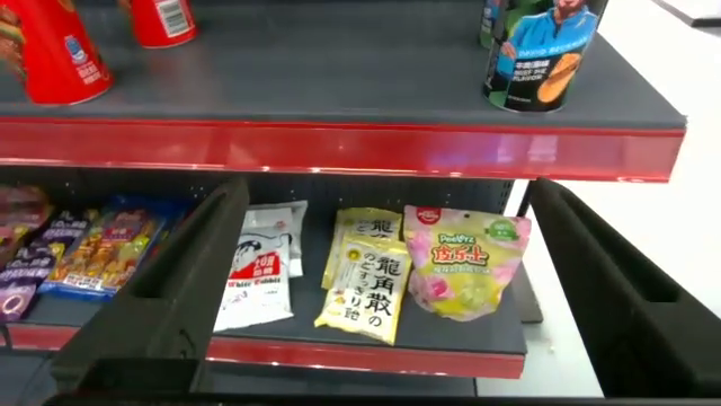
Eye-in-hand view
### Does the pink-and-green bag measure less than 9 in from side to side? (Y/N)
Y.

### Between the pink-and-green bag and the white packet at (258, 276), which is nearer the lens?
The pink-and-green bag.

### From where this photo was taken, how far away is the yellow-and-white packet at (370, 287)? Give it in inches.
25.4 in.

